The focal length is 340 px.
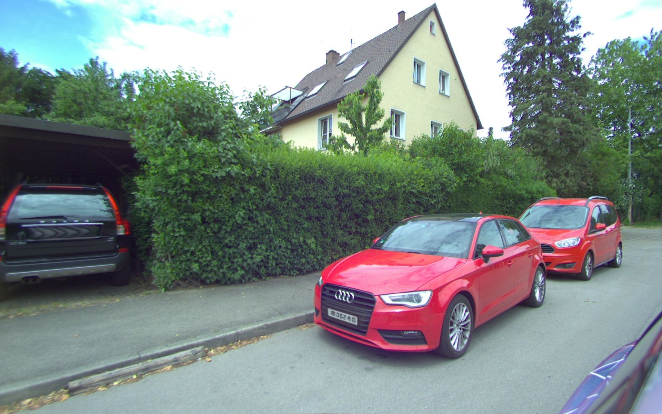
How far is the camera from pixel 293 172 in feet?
20.7

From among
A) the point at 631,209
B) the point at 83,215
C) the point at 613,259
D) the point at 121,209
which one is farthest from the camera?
the point at 631,209

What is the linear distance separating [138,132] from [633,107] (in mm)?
36006

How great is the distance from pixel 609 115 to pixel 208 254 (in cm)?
3377

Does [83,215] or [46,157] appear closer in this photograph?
[83,215]

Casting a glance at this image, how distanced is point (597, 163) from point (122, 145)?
20171mm

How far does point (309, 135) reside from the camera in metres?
18.9

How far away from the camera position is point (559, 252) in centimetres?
583

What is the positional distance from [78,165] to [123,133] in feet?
10.9

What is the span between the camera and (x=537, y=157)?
51.3 feet

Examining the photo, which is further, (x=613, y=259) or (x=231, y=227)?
(x=613, y=259)

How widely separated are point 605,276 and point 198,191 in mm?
8433

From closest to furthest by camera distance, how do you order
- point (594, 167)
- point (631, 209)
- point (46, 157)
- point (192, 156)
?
point (192, 156) < point (46, 157) < point (594, 167) < point (631, 209)

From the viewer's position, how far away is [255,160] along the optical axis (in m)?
5.81

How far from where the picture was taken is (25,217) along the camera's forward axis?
4.70 m

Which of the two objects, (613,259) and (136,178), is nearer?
(136,178)

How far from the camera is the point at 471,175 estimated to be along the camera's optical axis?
10283 millimetres

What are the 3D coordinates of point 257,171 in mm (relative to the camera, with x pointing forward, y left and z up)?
(5797, 1170, 514)

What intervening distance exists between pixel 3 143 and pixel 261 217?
4249 mm

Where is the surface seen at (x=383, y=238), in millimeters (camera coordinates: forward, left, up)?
(5024, -844, -508)

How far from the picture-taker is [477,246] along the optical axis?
4663mm

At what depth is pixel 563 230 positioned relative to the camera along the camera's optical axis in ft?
24.1

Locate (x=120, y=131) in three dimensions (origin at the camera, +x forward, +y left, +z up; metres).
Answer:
(5.70, 3.43, 1.14)
